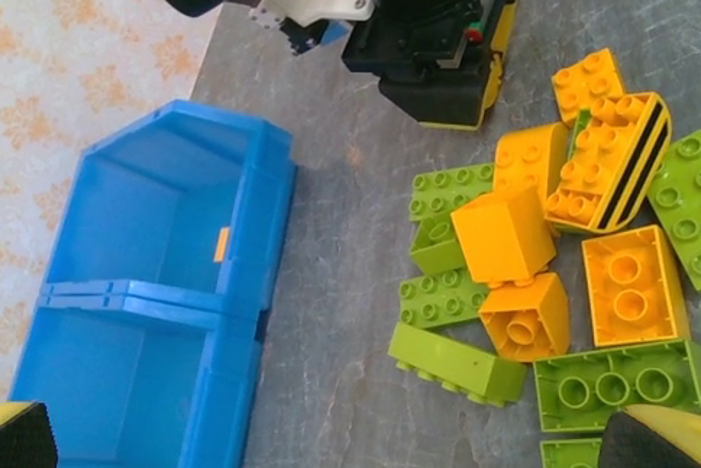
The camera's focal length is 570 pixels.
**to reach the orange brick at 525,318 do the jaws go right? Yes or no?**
Yes.

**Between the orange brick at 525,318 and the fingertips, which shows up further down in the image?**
The fingertips are further down in the image.

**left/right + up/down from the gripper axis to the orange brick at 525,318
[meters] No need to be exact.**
Aligning the claw with the orange brick at 525,318 in the gripper's own frame takes 0.09 m right and 0.09 m down.

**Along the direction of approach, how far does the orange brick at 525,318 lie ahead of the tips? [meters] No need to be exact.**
0.15 m along the approach axis.

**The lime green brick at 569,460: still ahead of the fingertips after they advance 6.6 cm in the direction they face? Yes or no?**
Yes.

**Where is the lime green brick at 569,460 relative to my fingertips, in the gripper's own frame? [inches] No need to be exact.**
It's 4 in right, 5 in down and 4 in forward in the gripper's frame.

